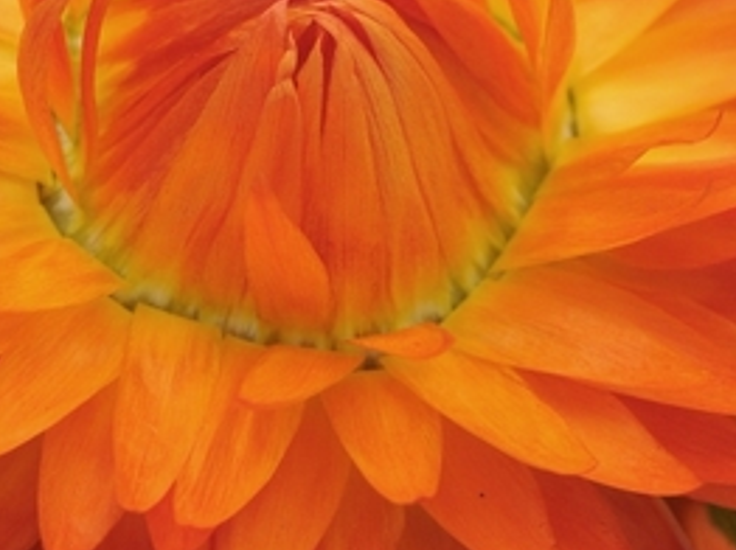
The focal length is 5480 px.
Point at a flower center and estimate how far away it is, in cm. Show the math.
Position in the image: (304, 130)
Edges: (85, 124), (540, 141)
Size in the image = sqrt((540 - 85)^2 + (141 - 124)^2) = 455 px
Real size ≈ 2.0 cm
Depth = focal length * real size / size in the image = 5480 * 2.0 / 455 = 24.1 cm
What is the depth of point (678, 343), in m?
0.24
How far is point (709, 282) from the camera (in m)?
0.24
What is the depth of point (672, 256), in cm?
24.2
